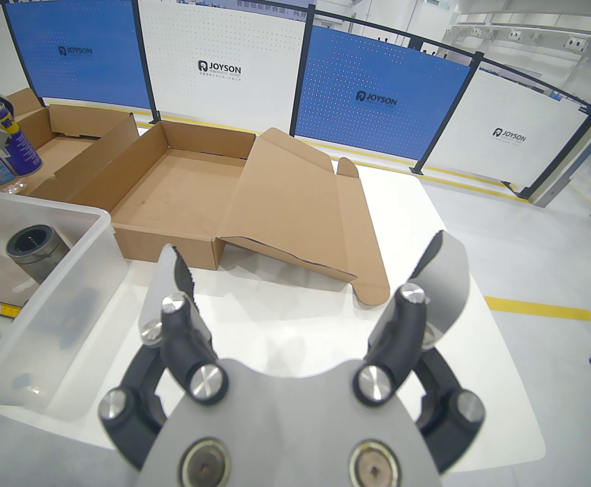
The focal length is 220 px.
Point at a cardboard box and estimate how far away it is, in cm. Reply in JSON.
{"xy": [183, 187], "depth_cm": 42.6}
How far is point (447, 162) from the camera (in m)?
2.356
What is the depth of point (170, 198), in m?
0.397
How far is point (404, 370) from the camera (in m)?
0.063
